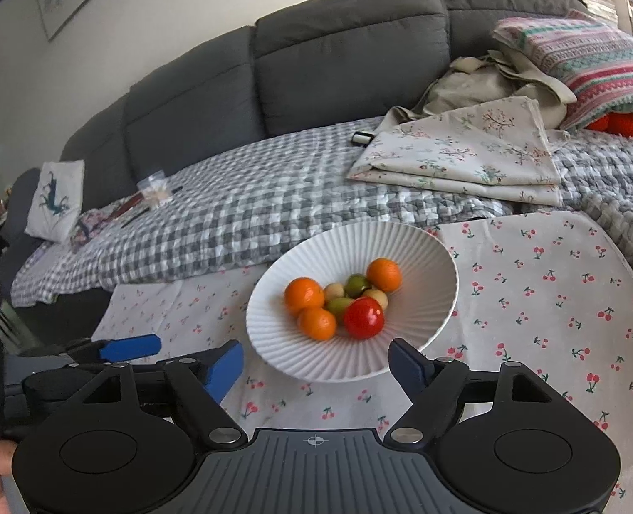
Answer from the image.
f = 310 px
From the viewpoint of this photo, the point at (x=129, y=451) is 4 centimetres away.
Behind the point at (x=338, y=451), at a greater camera distance, sits the cherry-print cloth at (x=545, y=291), by 19 centimetres.
In the comparison between the point at (x=511, y=205) and the red tomato-like fruit at (x=363, y=318), the closer to the camera is the red tomato-like fruit at (x=363, y=318).
Depth comparison of the point at (x=493, y=38) and the white ribbed bowl at (x=423, y=249): the farther is the point at (x=493, y=38).
